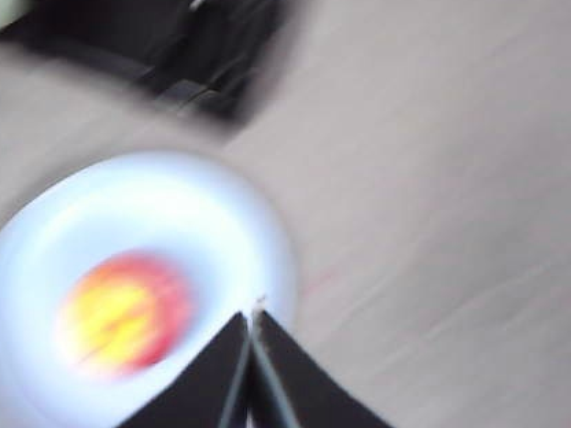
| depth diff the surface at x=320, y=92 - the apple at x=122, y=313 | 5.4 inches. |
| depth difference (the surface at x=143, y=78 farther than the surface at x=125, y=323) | 4.4 inches. |
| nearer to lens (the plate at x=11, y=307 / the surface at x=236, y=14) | The plate at x=11, y=307. |
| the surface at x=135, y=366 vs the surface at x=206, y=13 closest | The surface at x=135, y=366. |
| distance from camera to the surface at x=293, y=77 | 19.9 inches. |
